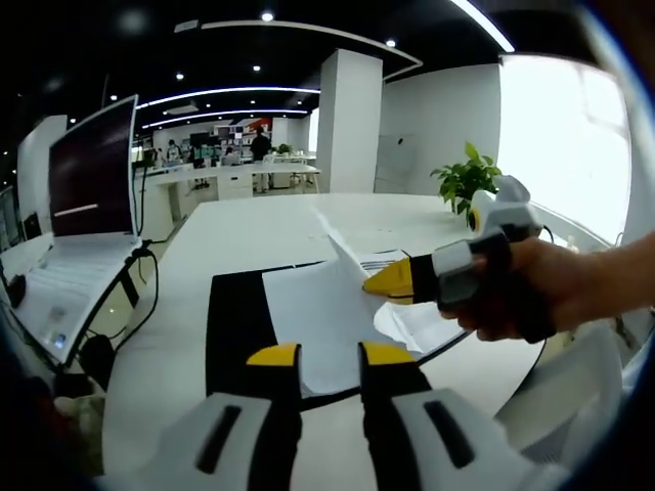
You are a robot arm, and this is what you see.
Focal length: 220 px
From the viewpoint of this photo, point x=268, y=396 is 2.5 in away.
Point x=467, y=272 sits 5.5 in from the camera.
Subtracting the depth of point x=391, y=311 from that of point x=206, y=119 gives 182.3 in.
